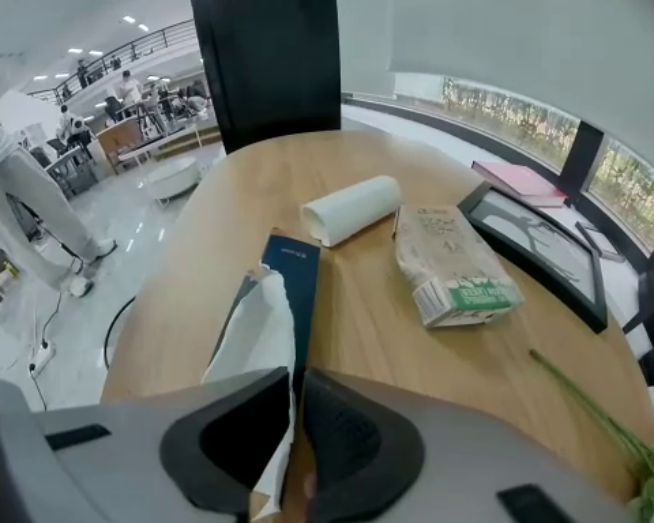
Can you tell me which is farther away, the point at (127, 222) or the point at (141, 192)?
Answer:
point at (141, 192)
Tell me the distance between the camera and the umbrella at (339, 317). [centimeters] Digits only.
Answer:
No umbrella in view.
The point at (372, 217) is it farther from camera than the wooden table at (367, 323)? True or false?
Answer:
True.
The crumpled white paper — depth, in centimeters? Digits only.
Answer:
11.3
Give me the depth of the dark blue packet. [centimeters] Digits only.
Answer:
13.3
